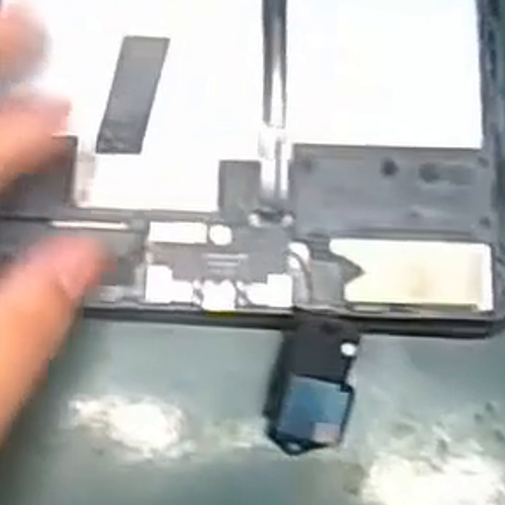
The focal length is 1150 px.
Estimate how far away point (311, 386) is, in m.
0.30
